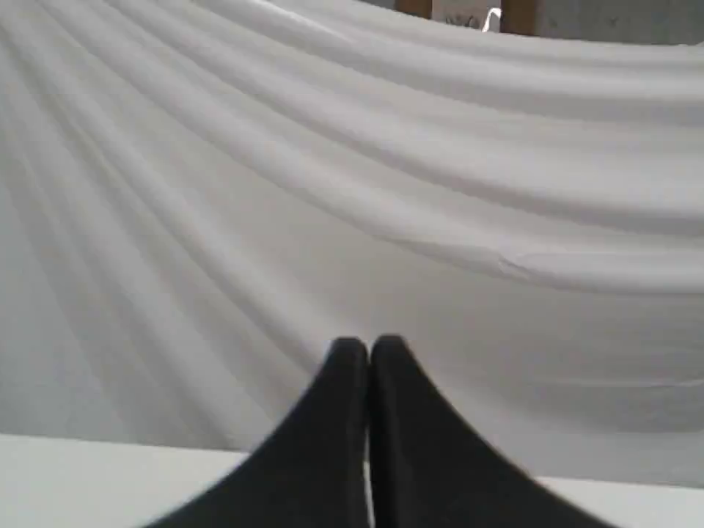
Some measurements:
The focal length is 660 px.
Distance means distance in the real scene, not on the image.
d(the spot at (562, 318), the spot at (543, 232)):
159 mm
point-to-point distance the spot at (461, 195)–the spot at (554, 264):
197 mm
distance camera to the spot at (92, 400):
1255 mm
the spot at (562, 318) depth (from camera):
1167 mm
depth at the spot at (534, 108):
1119 mm
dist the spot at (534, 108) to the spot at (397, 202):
286 mm
